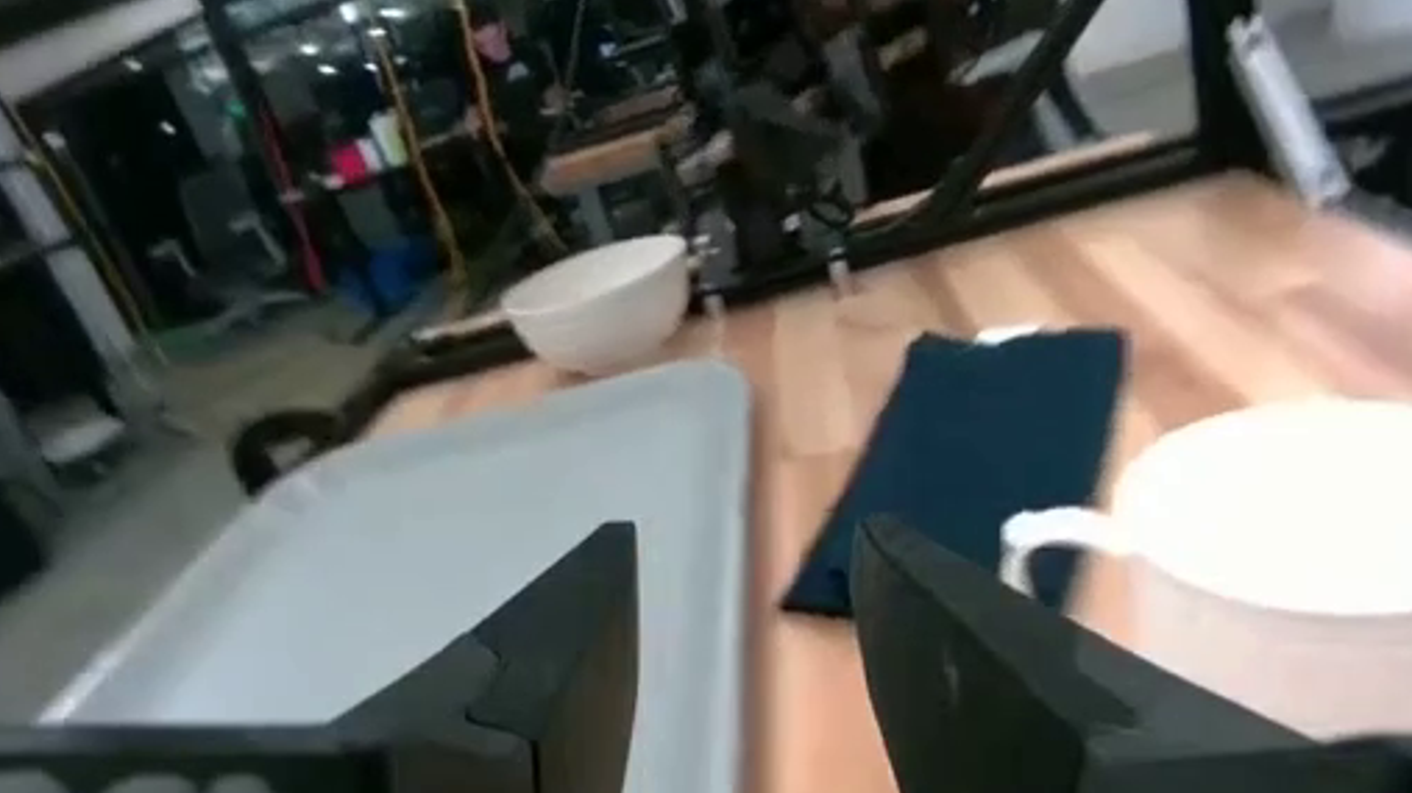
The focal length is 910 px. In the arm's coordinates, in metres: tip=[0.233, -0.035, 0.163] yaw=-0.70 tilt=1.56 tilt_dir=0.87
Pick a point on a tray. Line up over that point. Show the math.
Tray: at (416, 563)
Spot straight below the gripper: below the image
Offset right in the image ≈ -0.207 m
Offset up in the image ≈ 0.356 m
Image right, in the arm's axes = (cos(yaw), sin(yaw)) = (cos(-0.70), sin(-0.70)) = (0.765, -0.644)
Image up, in the arm's axes = (-sin(yaw), cos(yaw)) = (0.644, 0.765)
Move = offset right × image right + offset up × image up = -0.207 × (0.765, -0.644) + 0.356 × (0.644, 0.765) = (0.071, 0.406) m
New position = tip + move = (0.233, -0.035) + (0.071, 0.406) = (0.304, 0.371) m
Length of the move = √(0.071² + 0.406²) = 0.412 m
Lined up already (within 0.02 m)? 0.412 ≥ 0.02, so no
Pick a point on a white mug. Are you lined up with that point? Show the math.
White mug: at (1335, 563)
Spot straight below the gripper: below the image
Offset right in the image ≈ 0.115 m
Offset up in the image ≈ 0.072 m
Image right, in the arm's axes = (cos(yaw), sin(yaw)) = (cos(-0.70), sin(-0.70)) = (0.765, -0.644)
Image up, in the arm's axes = (-sin(yaw), cos(yaw)) = (0.644, 0.765)
Move = offset right × image right + offset up × image up = 0.115 × (0.765, -0.644) + 0.072 × (0.644, 0.765) = (0.134, -0.019) m
New position = tip + move = (0.233, -0.035) + (0.134, -0.019) = (0.367, -0.054) m
Length of the move = √(0.134² + (-0.019)²) = 0.135 m
Lined up (within 0.02 m)? 0.135 ≥ 0.02, so no
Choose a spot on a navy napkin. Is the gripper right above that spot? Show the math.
Navy napkin: at (973, 452)
Spot straight below the gripper: below the image
Offset right in the image ≈ 0.098 m
Offset up in the image ≈ 0.302 m
Image right, in the arm's axes = (cos(yaw), sin(yaw)) = (cos(-0.70), sin(-0.70)) = (0.765, -0.644)
Image up, in the arm's axes = (-sin(yaw), cos(yaw)) = (0.644, 0.765)
Move = offset right × image right + offset up × image up = 0.098 × (0.765, -0.644) + 0.302 × (0.644, 0.765) = (0.269, 0.168) m
New position = tip + move = (0.233, -0.035) + (0.269, 0.168) = (0.502, 0.133) m
Length of the move = √(0.269² + 0.168²) = 0.317 m
Lined up (within 0.02 m)? 0.317 ≥ 0.02, so no
